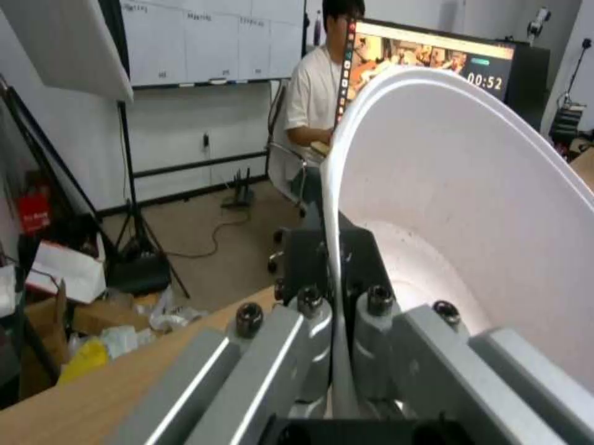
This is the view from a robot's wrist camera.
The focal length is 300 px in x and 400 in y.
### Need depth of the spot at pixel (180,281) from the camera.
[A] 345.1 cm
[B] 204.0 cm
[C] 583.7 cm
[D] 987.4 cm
B

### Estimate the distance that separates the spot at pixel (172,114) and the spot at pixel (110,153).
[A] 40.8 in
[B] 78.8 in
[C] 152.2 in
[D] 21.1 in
D

